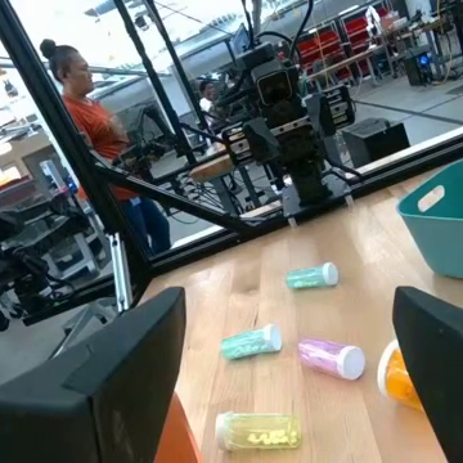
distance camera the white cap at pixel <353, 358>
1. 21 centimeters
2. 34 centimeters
2
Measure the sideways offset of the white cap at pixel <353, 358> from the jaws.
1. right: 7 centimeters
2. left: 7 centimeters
1
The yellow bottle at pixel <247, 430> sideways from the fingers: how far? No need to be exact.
Left: 2 centimeters.
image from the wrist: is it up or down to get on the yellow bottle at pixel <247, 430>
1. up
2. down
2
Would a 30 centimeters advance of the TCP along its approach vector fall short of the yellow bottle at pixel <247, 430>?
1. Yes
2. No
2
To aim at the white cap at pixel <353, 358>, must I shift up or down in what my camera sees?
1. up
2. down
2
